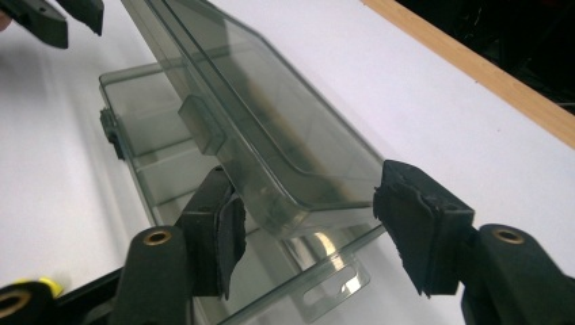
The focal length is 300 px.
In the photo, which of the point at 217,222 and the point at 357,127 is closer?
the point at 217,222

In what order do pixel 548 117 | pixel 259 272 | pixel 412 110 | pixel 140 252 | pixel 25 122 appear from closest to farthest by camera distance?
1. pixel 140 252
2. pixel 259 272
3. pixel 25 122
4. pixel 412 110
5. pixel 548 117

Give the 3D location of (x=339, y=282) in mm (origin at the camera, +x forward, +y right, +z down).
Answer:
(152, 27, 62)

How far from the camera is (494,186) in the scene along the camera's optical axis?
0.246m

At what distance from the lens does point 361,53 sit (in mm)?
351

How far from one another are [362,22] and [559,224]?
31.6 centimetres

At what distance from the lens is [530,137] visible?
0.953 ft

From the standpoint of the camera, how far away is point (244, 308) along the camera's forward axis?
13.0 centimetres

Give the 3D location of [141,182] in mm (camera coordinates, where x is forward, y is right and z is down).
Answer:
(166, -82, 11)

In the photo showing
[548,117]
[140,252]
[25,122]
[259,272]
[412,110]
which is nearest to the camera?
[140,252]

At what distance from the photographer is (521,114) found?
311 millimetres

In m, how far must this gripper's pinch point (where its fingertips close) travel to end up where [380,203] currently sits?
0.028

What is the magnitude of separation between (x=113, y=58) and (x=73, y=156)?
0.127 metres

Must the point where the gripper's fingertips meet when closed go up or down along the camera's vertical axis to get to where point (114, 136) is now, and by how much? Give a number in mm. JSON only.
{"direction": "up", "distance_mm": 24}

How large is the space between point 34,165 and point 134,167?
3.98 inches

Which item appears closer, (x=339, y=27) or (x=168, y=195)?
(x=168, y=195)

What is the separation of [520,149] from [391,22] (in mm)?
270

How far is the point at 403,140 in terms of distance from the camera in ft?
0.879

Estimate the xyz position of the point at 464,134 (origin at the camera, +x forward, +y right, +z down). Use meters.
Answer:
(0.281, 0.170, -0.027)

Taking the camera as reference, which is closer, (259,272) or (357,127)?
(259,272)

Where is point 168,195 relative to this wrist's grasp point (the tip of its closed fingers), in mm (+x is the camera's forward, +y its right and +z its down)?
(88, -89, 16)

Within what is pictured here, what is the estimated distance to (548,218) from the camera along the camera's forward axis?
0.759 feet

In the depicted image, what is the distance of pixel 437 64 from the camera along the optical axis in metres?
0.355

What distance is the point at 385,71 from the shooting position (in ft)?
1.094

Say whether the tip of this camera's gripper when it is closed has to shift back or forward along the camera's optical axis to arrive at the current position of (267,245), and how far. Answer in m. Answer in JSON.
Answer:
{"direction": "forward", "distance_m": 0.079}

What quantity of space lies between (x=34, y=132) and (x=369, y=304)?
0.275 meters

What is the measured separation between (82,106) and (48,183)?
0.261 feet
